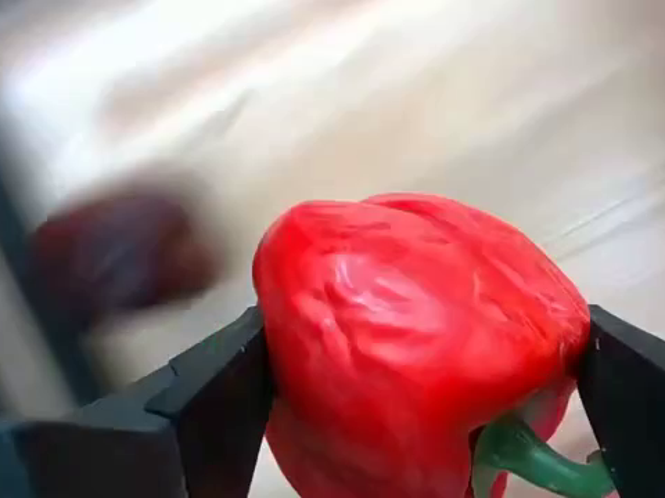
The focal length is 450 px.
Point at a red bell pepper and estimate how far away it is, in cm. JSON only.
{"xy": [427, 313], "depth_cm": 8.2}
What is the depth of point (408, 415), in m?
0.078
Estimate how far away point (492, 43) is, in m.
0.212
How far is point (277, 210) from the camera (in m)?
0.218
